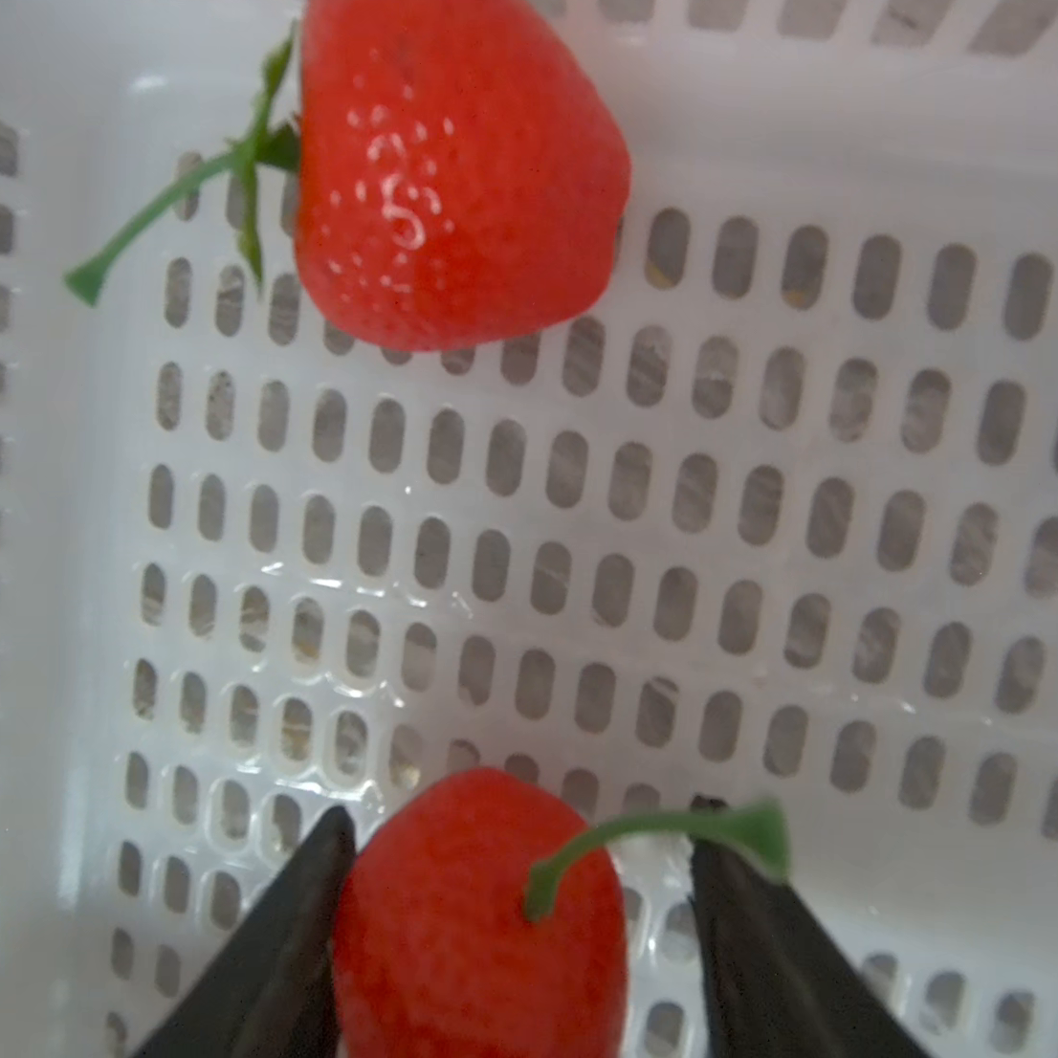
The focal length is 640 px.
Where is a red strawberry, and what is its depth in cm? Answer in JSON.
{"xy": [462, 980], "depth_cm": 6.9}
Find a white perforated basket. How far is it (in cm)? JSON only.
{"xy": [965, 518], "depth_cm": 9.5}
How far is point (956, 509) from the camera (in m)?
0.095
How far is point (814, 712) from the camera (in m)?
0.101
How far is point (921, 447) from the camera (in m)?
0.095
